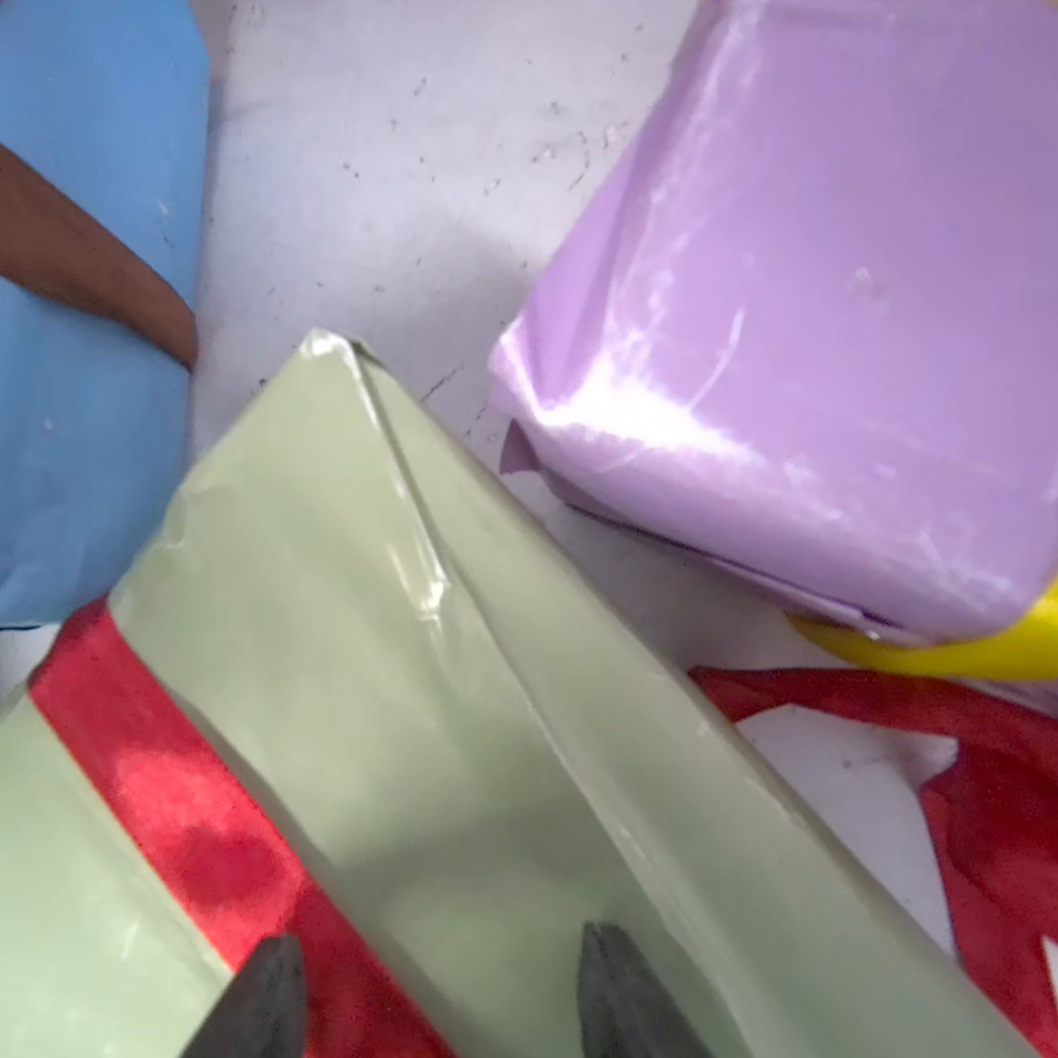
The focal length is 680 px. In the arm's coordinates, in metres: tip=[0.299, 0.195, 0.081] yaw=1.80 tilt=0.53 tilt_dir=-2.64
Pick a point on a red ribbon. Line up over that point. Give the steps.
Red ribbon: pixel (207, 821)
Going straight down, the gripper lands at: (436, 969)
Gap right in the picture ≈ -0.035 m
Gap up in the picture ≈ 0.017 m
Picture right, in the arm's axes = (cos(yaw), sin(yaw)) = (cos(1.80), sin(1.80)) = (-0.227, 0.974)
Picture up, in the arm's axes = (-sin(yaw), cos(yaw)) = (-0.974, -0.227)
Move = gap right × picture right + gap up × picture up = -0.035 × (-0.227, 0.974) + 0.017 × (-0.974, -0.227) = (-0.009, -0.038) m
Target = tip + move = (0.299, 0.195) + (-0.009, -0.038) = (0.290, 0.157) m
Length of the move = √((-0.009)² + (-0.038)²) = 0.039 m
Lined up before moving (within 0.02 m)? 0.039 ≥ 0.02, so no
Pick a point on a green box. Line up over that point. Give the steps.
Green box: pixel (420, 639)
Going straight down, the gripper lands at: (436, 969)
Gap right in the picture ≈ -0.002 m
Gap up in the picture ≈ 0.044 m
Picture right, in the arm's axes = (cos(yaw), sin(yaw)) = (cos(1.80), sin(1.80)) = (-0.227, 0.974)
Picture up, in the arm's axes = (-sin(yaw), cos(yaw)) = (-0.974, -0.227)
Move = gap right × picture right + gap up × picture up = -0.002 × (-0.227, 0.974) + 0.044 × (-0.974, -0.227) = (-0.042, -0.012) m
Target = tip + move = (0.299, 0.195) + (-0.042, -0.012) = (0.257, 0.183) m
Length of the move = √((-0.042)² + (-0.012)²) = 0.044 m
Lined up before moving (within 0.02 m)? 0.044 ≥ 0.02, so no
